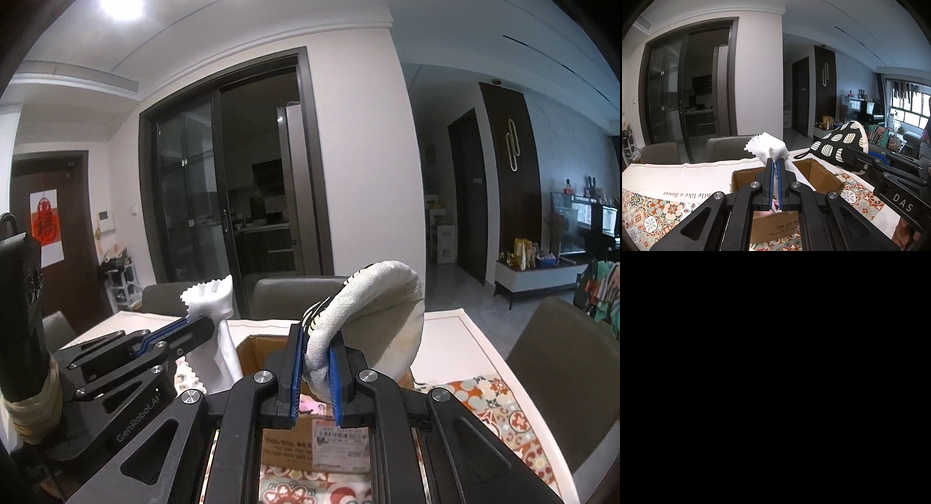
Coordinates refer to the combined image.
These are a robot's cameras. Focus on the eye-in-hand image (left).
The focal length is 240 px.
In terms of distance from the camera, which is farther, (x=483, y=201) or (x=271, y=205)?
(x=271, y=205)

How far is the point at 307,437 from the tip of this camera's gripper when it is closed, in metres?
0.16

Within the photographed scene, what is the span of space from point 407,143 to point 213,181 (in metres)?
1.36

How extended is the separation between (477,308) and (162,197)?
3.05 metres

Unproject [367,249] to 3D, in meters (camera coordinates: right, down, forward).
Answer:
(0.326, -0.113, 1.429)

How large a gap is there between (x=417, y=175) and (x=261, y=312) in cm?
115.6

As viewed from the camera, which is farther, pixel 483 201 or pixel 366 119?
pixel 483 201

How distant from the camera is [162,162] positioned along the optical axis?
1.61 metres

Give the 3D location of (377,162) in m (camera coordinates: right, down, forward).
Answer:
(0.377, -0.615, 1.270)

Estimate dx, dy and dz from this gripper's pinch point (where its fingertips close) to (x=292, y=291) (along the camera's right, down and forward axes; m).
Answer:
(-0.067, 0.041, 0.627)

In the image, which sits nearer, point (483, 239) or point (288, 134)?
point (288, 134)

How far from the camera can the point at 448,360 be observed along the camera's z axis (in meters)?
0.42

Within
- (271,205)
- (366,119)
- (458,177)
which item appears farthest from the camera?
(271,205)

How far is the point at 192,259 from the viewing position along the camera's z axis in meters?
1.81

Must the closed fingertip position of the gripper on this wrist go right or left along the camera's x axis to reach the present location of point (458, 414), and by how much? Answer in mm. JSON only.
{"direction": "right", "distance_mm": 44}

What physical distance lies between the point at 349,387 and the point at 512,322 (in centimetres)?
229.1

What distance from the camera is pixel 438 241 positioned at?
124.44 inches

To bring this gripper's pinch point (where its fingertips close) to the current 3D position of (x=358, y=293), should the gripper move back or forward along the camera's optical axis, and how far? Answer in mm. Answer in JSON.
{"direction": "back", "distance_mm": 25}

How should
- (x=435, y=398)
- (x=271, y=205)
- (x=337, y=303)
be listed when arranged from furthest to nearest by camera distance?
(x=271, y=205)
(x=337, y=303)
(x=435, y=398)

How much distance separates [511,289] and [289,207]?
6.922ft

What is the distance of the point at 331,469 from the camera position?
230 millimetres

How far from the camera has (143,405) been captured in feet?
0.24

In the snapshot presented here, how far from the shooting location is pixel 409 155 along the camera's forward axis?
1224 millimetres

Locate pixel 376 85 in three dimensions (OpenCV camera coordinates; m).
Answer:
(0.386, -1.116, 1.118)

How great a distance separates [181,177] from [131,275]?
103.5 centimetres

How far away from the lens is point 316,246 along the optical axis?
1587 mm

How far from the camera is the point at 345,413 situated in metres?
0.07
